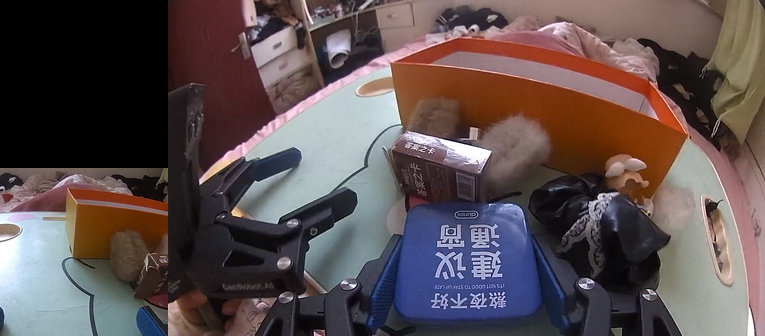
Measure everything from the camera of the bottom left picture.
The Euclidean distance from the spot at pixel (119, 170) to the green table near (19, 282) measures 1.452 meters.
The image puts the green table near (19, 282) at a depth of 0.146 meters.
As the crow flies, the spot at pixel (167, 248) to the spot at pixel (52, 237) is 0.165 meters.
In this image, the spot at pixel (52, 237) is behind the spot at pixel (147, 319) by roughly 0.146 meters.
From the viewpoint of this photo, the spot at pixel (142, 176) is 1.328 meters away.
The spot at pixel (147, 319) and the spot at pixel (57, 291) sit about 0.085 meters from each other.
